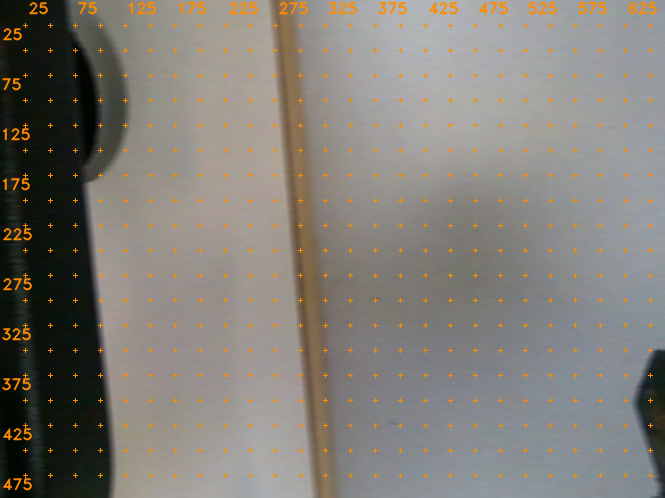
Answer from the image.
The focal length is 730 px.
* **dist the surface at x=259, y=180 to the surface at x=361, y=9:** 2.7 inches
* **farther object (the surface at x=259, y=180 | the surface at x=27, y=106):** The surface at x=259, y=180
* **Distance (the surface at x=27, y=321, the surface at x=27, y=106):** 1.0 inches
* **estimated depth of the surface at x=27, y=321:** 3.2 inches
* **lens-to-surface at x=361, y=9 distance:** 9.5 inches
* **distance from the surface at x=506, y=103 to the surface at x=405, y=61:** 1.4 inches
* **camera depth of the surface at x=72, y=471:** 3.4 inches
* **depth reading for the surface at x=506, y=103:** 8.9 inches
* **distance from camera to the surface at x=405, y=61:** 9.4 inches
